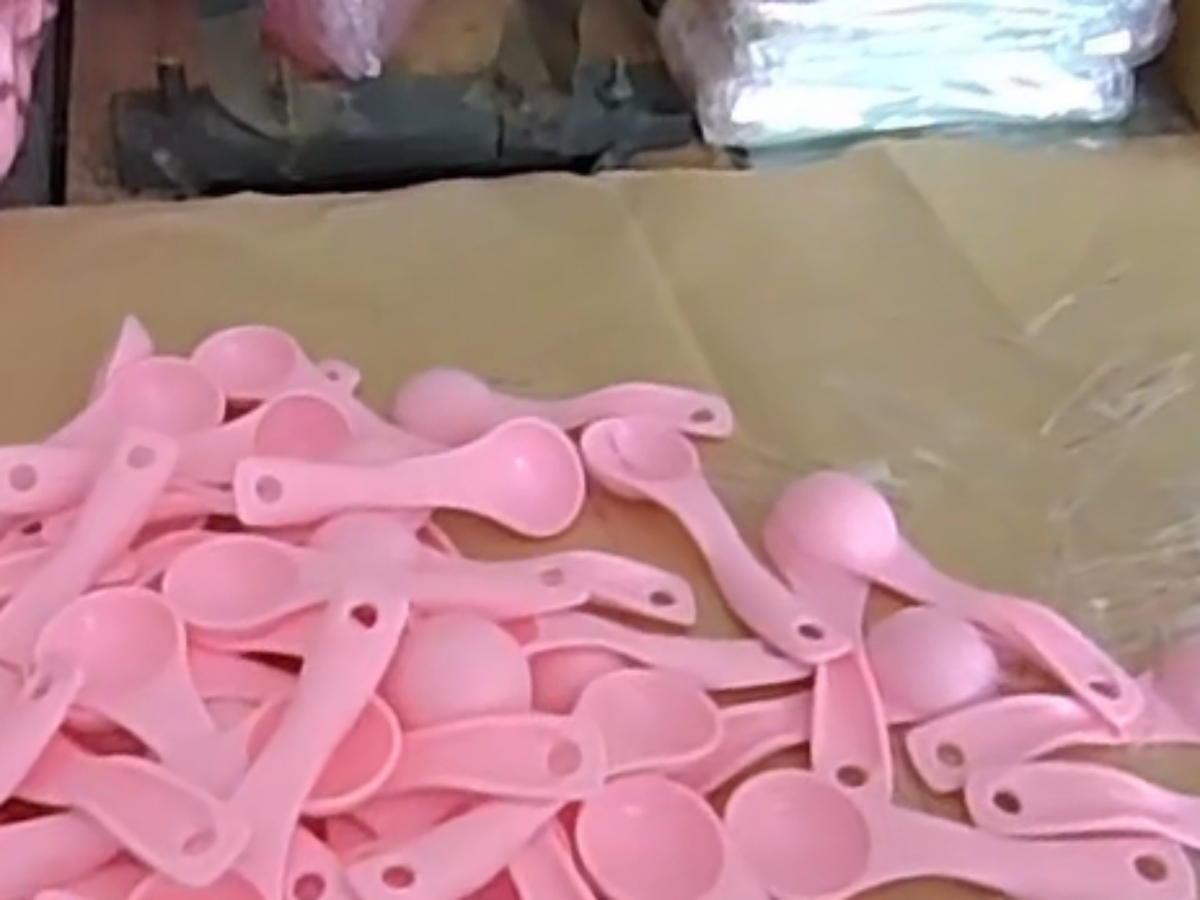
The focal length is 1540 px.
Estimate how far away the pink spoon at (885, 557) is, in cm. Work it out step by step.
Edge pixels: (783, 494), (1141, 700)
Physical span across the line of sight ≈ 11.7 cm
Apparent span = √((1141 − 783)² + (700 − 494)²) = 413 px
Depth = focal length × physical span / apparent span = 1540 × 11.7 / 413 = 43.6 cm
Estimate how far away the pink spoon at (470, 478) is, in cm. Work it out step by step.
Edge pixels: (231, 478), (584, 478)
Physical span across the line of sight ≈ 10.4 cm
Apparent span = 584 − 231 = 353 px
Depth = focal length × physical span / apparent span = 1540 × 10.4 / 353 = 45.4 cm
